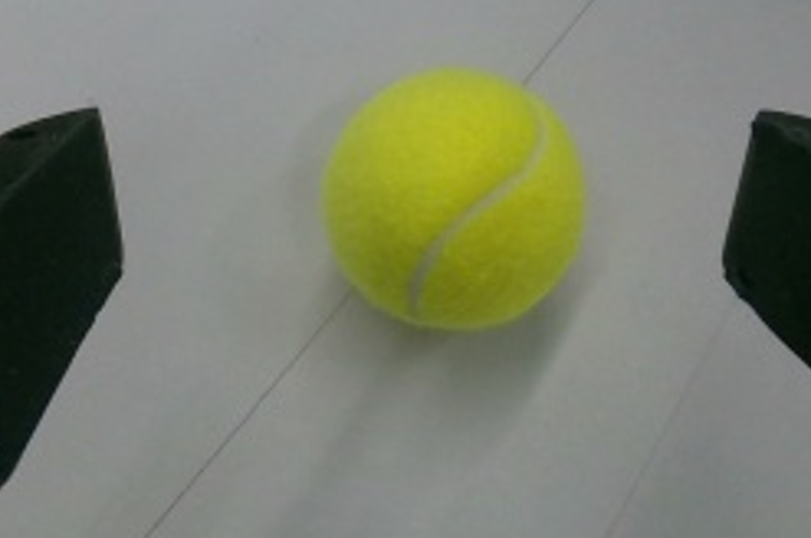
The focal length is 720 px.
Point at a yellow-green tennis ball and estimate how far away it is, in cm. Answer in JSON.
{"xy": [451, 175], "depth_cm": 15.6}
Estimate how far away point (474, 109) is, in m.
0.162
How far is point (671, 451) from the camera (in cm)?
18.9
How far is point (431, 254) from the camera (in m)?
0.157
